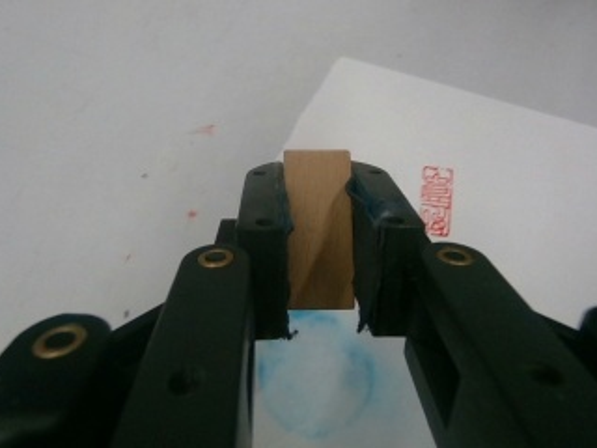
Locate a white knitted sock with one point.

Can't see any white knitted sock

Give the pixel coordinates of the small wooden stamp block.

(321, 224)

